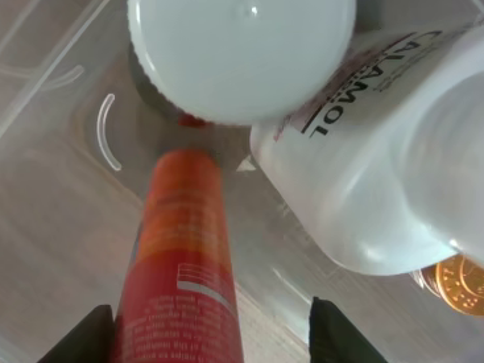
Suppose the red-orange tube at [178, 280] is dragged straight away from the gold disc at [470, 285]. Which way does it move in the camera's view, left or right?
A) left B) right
A)
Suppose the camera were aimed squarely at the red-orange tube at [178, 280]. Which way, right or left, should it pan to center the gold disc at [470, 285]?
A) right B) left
A)
